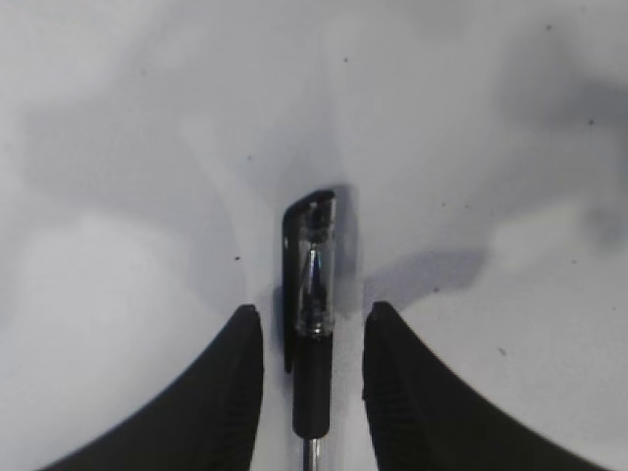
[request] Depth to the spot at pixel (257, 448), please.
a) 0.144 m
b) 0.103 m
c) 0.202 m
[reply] a) 0.144 m
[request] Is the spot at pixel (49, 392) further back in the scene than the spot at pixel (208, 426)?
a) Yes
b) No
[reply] a) Yes
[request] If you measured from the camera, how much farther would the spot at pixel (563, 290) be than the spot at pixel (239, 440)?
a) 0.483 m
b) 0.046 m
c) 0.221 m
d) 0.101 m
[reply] b) 0.046 m
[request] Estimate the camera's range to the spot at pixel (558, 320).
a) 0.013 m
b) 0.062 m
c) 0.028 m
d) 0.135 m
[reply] d) 0.135 m
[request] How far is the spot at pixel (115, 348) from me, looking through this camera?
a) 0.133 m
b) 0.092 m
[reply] a) 0.133 m
